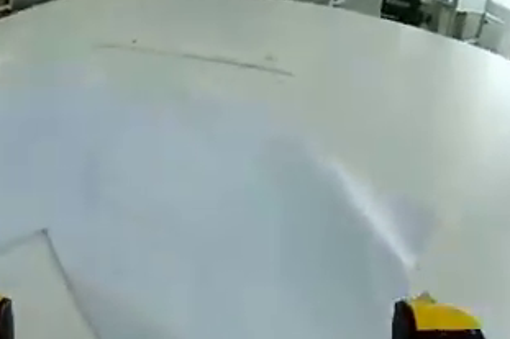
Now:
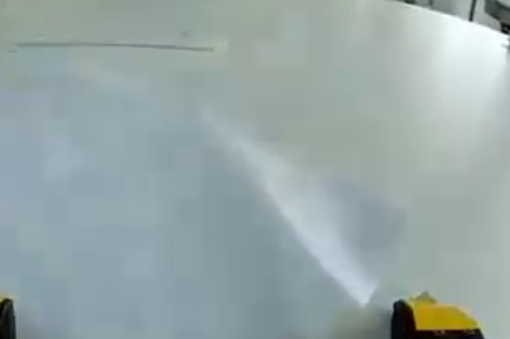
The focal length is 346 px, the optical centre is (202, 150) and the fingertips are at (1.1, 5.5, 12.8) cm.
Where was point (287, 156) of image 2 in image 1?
[354, 171]
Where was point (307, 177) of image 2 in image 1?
[364, 190]
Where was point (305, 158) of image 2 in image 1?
[364, 174]
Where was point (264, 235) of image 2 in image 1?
[323, 235]
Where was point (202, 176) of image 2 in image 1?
[270, 183]
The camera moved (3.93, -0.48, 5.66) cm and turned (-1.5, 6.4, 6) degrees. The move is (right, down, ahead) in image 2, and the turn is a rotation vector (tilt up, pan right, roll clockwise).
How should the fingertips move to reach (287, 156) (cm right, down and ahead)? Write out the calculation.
Same point in image 1: (354, 171)
Lens distortion: too large to triangulate
Estimated depth ≈ 19.2 cm
Right of the camera = (x - centre x) · depth / focal length = (287 - 202) · 19.2 / 346 = 4.7 cm
Down from the camera = (y - centre y) · depth / focal length = (156 - 150) · 19.2 / 346 = 0.3 cm
Offset = (right, down, depth) - fingertips = (4.7, 0.3, 19.2) - (1.1, 5.5, 12.8) = (3.6, -5.2, 6.4) cm
Would the fingertips close on that exact spot? no
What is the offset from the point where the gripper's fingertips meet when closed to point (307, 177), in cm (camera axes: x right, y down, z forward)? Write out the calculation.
Same point in image 1: (364, 190)
Lens distortion: too large to triangulate
Estimated depth ≈ 17.6 cm
Right of the camera ≈ 5.5 cm
Down from the camera ≈ 1.4 cm
Offset = (right, down, depth) - fingertips = (5.5, 1.4, 17.6) - (1.1, 5.5, 12.8) = (4.4, -4.1, 4.8) cm
Would the fingertips close on that exact spot? no
